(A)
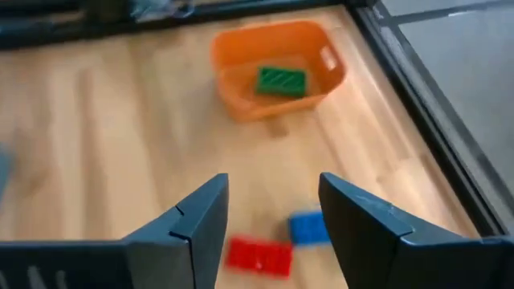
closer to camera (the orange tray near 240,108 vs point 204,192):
Point 204,192
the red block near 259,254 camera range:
25.5 cm
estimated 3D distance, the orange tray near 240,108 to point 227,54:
7.3 cm
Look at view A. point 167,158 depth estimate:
29.5 cm
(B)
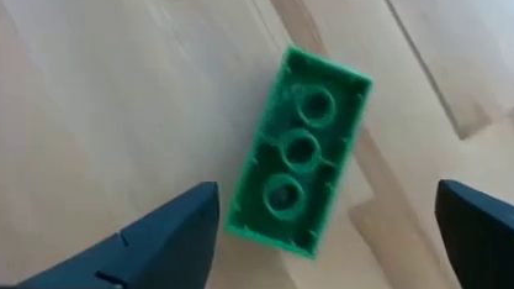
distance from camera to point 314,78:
13.4 cm
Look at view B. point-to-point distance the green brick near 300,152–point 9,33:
11.2 cm
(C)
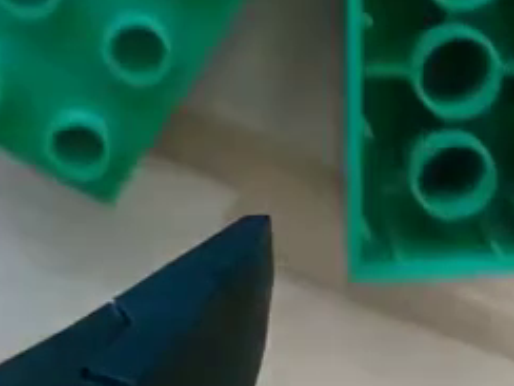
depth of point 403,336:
13.8 cm
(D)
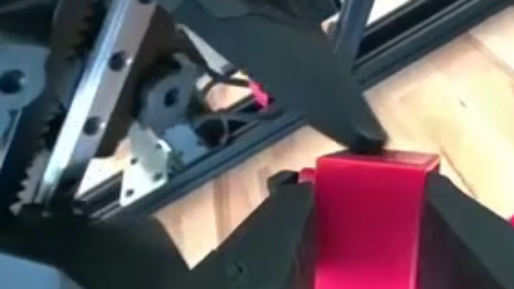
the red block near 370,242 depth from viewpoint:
10.0 cm
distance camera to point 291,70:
11.4 cm
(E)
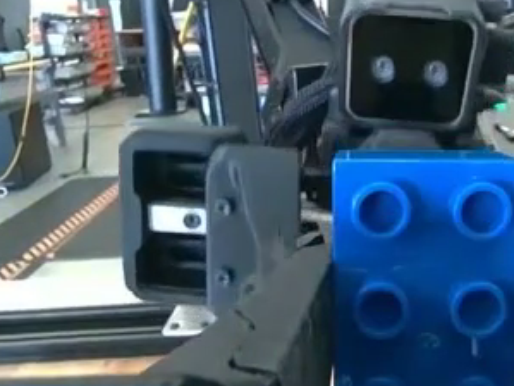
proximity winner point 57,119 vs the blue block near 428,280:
The blue block near 428,280
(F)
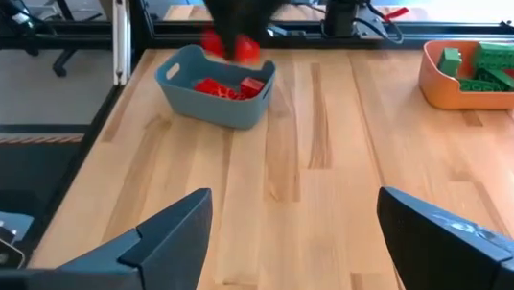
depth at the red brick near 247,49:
34.7 cm
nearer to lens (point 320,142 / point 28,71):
Point 320,142
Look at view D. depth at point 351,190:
10.0 cm
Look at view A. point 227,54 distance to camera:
32.4 cm
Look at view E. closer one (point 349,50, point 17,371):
Point 349,50
